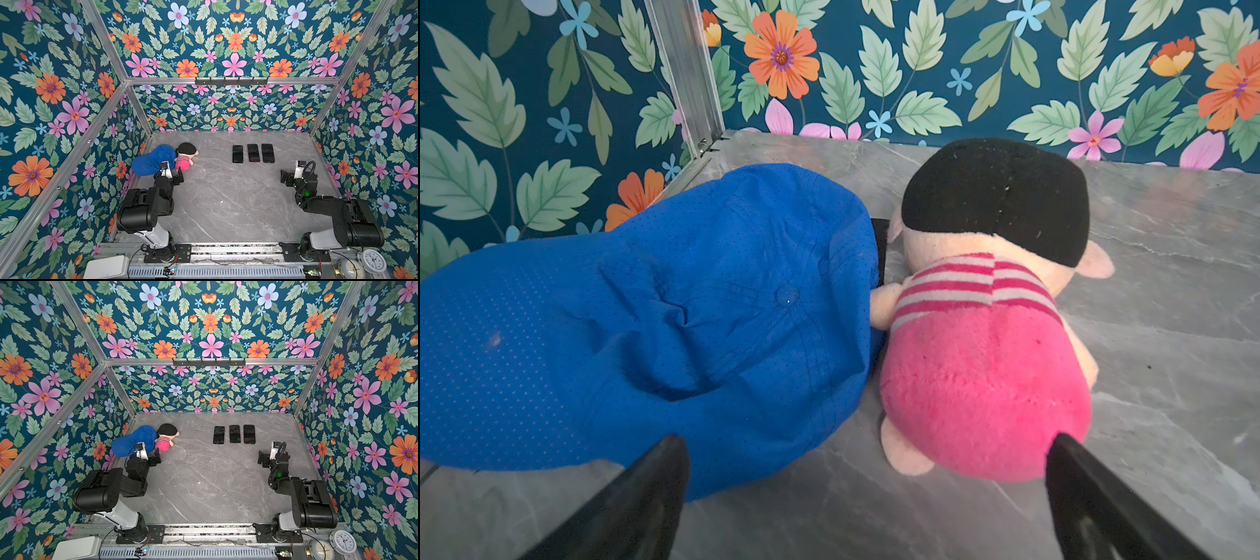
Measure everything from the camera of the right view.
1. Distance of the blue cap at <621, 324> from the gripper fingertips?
0.179 m
